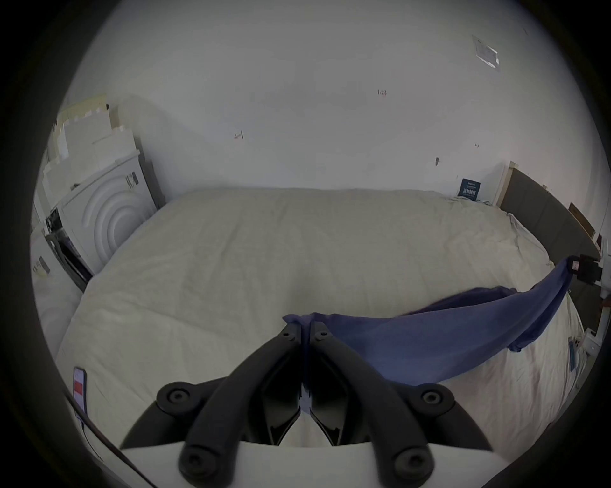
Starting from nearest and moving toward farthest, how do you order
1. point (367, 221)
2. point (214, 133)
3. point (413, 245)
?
point (413, 245) → point (367, 221) → point (214, 133)

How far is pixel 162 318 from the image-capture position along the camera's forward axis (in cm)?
29.6

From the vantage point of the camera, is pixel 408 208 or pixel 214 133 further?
pixel 214 133

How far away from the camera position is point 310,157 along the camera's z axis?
77.3cm

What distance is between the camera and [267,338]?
28.8 centimetres

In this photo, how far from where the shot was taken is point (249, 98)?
1.953 ft

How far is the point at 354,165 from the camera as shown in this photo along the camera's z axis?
0.779 meters

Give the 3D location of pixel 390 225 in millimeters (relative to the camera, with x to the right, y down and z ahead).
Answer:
(280, -65, 554)

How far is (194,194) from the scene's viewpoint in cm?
81.2

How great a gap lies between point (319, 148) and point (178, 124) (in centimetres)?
75.7

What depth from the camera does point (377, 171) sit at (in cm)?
78.6

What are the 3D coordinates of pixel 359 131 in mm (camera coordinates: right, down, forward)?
(234, -502, 674)

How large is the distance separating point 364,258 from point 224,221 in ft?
1.549

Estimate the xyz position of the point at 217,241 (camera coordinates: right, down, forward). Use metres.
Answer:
(-0.263, -0.008, 0.498)

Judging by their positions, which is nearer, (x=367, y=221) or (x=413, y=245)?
(x=413, y=245)

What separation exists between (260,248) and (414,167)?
2.704ft

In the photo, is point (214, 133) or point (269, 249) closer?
point (269, 249)

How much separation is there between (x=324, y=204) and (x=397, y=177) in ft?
1.476

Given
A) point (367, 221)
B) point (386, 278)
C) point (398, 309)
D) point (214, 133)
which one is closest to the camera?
point (398, 309)

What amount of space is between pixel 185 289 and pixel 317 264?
327 mm

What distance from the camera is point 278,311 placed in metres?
0.331

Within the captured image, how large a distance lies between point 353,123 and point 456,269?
0.690 m

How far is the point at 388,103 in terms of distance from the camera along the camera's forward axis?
57.1 cm
